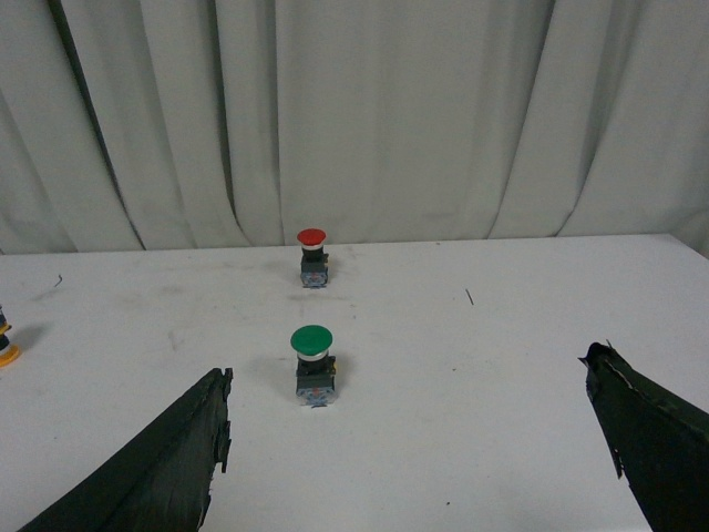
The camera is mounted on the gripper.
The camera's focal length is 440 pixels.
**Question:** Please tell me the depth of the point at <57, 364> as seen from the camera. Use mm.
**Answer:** 491 mm

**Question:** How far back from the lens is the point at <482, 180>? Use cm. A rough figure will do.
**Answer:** 65 cm

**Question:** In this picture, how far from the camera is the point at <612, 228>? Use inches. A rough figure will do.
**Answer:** 28 in

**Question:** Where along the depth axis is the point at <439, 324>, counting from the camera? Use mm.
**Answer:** 538 mm

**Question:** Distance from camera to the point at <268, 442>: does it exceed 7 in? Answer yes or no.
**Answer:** yes

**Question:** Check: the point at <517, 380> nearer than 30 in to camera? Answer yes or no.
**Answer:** yes

